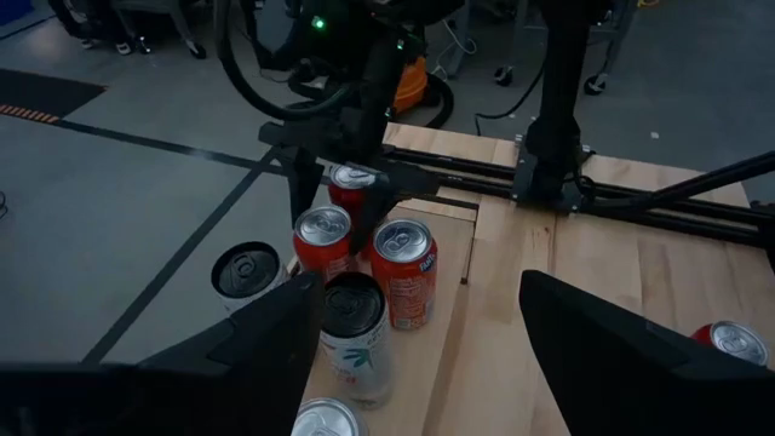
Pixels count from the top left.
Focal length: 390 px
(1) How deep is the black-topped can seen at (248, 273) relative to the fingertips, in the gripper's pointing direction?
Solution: About 0.178 meters
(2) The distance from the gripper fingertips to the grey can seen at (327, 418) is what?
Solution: About 0.196 meters
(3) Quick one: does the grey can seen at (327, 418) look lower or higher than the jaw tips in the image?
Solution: Lower
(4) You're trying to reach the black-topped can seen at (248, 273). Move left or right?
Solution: Left
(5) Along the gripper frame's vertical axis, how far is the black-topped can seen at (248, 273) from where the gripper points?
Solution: Down: 0.087 meters
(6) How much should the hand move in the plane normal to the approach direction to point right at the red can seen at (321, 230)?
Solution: Left: 0.074 meters, down: 0.075 meters
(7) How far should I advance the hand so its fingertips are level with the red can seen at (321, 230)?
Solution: About 0.238 meters
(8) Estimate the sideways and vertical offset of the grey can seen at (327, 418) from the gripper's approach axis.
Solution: Left: 0.052 meters, down: 0.157 meters
